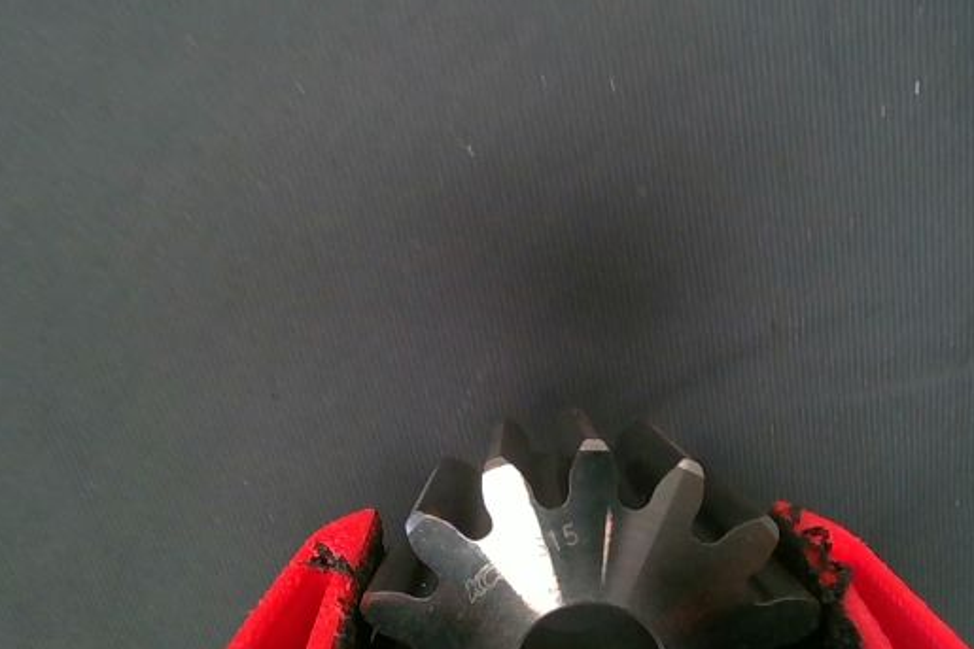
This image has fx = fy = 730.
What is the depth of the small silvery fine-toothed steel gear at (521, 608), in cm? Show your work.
Actual size ≈ 4.8 cm
Edge pixels: (362, 608), (817, 608)
Apparent size = 817 - 362 = 455 px
Distance from the camera = focal length × actual size / apparent size = 730 × 4.8 / 455 = 7.7 cm
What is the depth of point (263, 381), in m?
0.14
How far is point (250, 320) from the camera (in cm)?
13.3
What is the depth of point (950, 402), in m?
0.14
